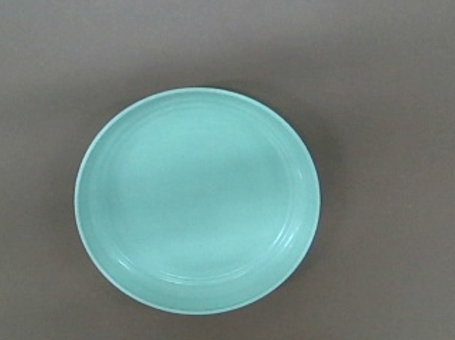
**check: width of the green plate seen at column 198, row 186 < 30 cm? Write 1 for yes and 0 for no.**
1

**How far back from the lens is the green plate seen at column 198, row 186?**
About 45.9 cm from the camera.

